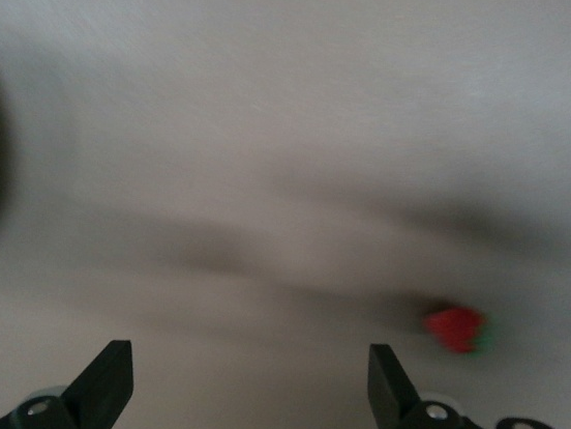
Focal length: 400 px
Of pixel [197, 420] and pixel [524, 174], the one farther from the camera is pixel [197, 420].
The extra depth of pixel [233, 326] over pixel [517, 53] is 1.6 inches.
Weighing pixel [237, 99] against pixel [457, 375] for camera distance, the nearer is pixel [237, 99].
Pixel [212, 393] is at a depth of 10.8 inches.
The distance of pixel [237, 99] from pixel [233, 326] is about 5.6 inches.
